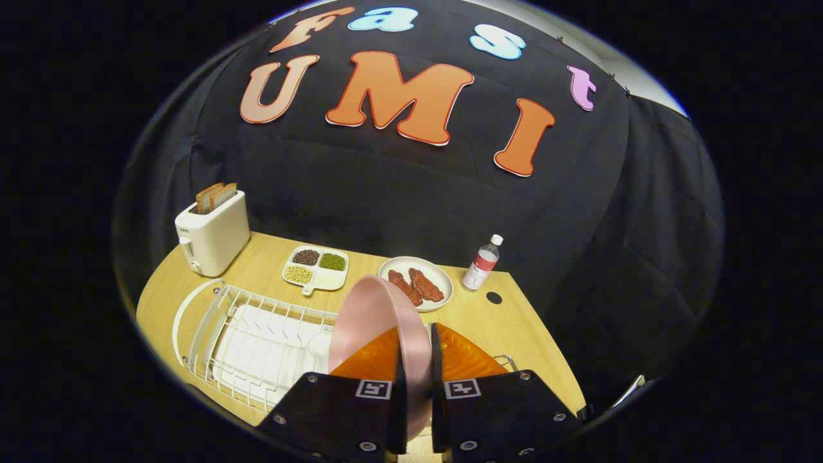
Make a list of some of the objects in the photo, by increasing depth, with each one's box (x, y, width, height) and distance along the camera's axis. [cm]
white divided tray: [282, 245, 67, 51]; 43.5 cm
plastic bottle: [462, 234, 41, 58]; 49.7 cm
fried meat piece: [388, 270, 34, 37]; 49.8 cm
fried meat piece: [409, 268, 35, 34]; 50.5 cm
orange letter: [494, 98, 61, 79]; 53.9 cm
white plate: [377, 257, 76, 55]; 56.0 cm

